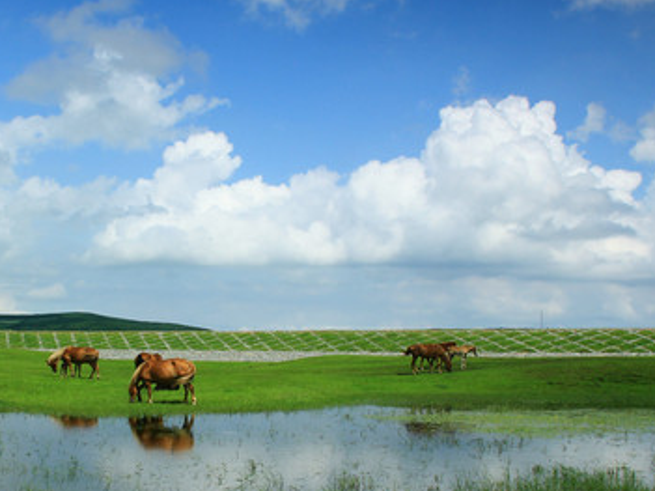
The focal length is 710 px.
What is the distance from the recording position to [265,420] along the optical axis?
34279mm

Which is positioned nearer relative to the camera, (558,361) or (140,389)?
(140,389)

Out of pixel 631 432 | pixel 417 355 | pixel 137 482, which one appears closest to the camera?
pixel 137 482

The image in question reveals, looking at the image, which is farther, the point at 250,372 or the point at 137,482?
the point at 250,372

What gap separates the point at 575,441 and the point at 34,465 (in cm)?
2079

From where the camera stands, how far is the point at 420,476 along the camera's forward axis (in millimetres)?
21398

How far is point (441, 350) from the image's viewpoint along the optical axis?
2522 inches

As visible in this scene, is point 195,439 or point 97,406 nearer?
point 195,439

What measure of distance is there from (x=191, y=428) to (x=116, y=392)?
13472 millimetres

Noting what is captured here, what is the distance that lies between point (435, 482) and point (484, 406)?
2359cm

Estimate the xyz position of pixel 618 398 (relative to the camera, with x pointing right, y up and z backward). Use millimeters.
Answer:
(18720, -10069, -48747)

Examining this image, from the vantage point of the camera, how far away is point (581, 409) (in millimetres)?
42332

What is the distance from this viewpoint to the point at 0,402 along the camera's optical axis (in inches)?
1449

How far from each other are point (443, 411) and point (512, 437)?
994cm

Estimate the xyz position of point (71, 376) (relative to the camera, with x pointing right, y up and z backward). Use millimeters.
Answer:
(-19024, -9769, -50502)

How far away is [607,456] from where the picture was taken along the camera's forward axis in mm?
26205

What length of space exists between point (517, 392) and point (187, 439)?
30649mm

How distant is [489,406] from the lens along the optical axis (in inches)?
1702

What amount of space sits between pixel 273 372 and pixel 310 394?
62.4 ft

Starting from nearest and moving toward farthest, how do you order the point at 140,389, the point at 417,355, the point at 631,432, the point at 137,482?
the point at 137,482 → the point at 631,432 → the point at 140,389 → the point at 417,355

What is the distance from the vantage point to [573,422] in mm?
35804

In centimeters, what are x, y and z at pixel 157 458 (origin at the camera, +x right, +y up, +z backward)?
(-562, -708, -2272)

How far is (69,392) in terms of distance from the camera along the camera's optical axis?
134ft
